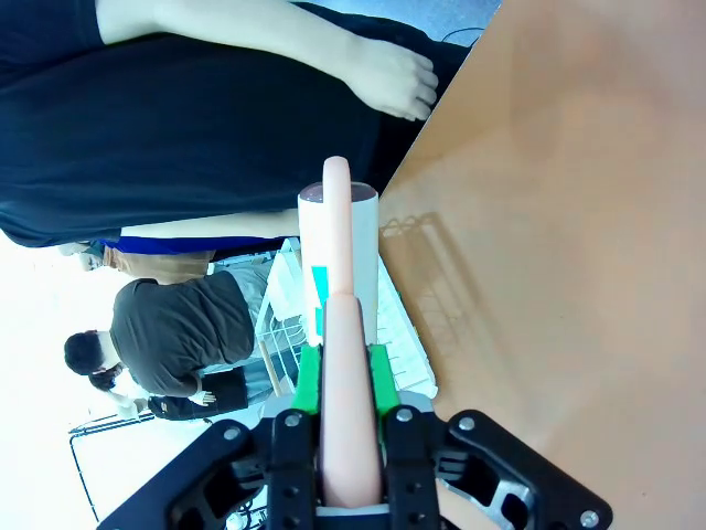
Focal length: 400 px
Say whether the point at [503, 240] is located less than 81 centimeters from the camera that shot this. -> Yes
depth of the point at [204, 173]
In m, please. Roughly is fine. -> 0.51 meters
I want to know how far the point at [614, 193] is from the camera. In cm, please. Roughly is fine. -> 29 centimeters
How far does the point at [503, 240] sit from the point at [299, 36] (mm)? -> 328 millimeters
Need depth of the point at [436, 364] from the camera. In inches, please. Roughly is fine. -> 23 inches
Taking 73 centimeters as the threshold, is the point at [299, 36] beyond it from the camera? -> No
